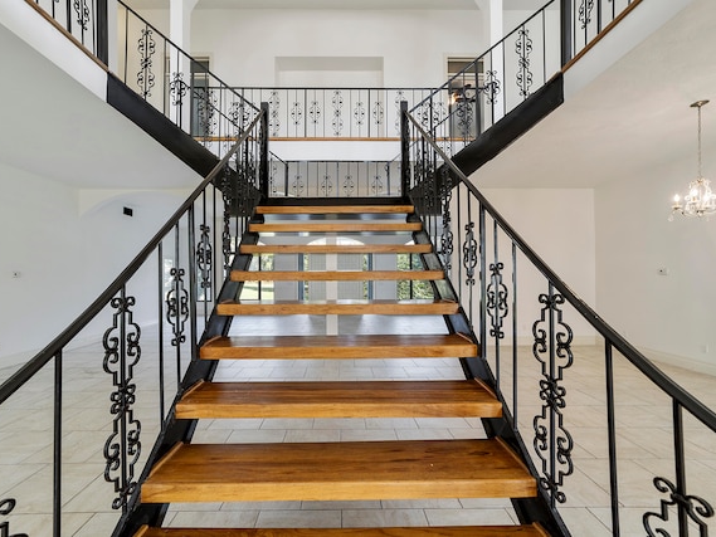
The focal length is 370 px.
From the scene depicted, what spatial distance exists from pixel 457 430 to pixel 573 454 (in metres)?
0.77

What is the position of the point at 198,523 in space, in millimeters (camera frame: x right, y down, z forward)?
(-805, 1281, 1828)

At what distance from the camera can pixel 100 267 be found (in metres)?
6.29

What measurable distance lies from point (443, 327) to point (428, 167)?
4946 mm

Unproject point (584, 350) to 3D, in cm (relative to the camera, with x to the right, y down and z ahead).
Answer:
(358, 130, 603)

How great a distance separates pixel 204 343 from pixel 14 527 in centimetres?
124

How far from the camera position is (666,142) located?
4.21m

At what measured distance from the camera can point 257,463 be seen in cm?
147

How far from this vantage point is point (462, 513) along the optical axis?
76.9 inches

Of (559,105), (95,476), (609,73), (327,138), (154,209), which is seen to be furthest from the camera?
(154,209)

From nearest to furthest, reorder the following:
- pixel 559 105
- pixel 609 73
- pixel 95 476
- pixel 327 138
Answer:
1. pixel 95 476
2. pixel 609 73
3. pixel 559 105
4. pixel 327 138

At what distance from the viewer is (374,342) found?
6.91 ft

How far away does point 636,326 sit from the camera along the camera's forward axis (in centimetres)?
554

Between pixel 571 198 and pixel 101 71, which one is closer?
pixel 101 71

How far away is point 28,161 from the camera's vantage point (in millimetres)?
4302

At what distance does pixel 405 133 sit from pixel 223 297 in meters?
3.21

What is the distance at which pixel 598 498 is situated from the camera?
2101 millimetres

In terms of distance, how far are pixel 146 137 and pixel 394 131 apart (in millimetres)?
5745

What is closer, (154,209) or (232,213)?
(232,213)

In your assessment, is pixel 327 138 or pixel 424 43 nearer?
pixel 327 138

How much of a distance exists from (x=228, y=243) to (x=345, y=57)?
6.90 meters

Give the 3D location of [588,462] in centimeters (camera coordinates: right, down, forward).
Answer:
(150, 127, 249)

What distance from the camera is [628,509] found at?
2022 millimetres
